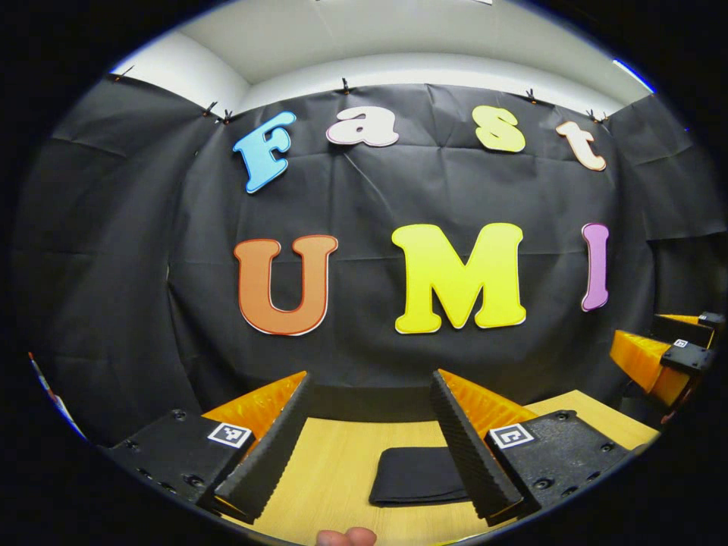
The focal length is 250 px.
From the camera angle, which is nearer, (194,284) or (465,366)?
(465,366)

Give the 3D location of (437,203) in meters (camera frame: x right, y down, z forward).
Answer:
(0.182, -0.200, 0.569)

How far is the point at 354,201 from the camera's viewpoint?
0.62 m

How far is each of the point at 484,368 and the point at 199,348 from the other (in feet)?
2.76

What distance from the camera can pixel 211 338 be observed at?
61.8cm

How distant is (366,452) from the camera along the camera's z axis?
445mm

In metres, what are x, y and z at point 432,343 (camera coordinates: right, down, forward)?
(0.159, 0.189, 0.530)

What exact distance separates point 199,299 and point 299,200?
459mm

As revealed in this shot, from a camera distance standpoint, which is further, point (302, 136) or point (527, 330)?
point (302, 136)

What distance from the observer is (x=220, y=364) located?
614 millimetres

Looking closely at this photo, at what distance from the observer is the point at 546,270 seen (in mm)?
500

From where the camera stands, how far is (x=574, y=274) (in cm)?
48.2

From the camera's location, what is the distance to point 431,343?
1.742ft

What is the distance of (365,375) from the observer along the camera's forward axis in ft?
1.79

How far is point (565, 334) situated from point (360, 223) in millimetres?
661

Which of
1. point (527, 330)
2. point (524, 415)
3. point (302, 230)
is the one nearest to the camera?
point (524, 415)

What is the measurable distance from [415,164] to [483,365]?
0.62 metres

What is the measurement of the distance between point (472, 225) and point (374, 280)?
28.9cm

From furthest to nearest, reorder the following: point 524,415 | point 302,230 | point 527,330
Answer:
1. point 302,230
2. point 527,330
3. point 524,415

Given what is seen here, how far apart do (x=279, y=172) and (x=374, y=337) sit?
1.979 ft

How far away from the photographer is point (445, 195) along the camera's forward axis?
1.859ft

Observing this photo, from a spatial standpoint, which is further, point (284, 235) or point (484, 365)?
point (284, 235)

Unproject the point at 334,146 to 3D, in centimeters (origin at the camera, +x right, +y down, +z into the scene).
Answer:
(-9.3, -42.8, 63.3)
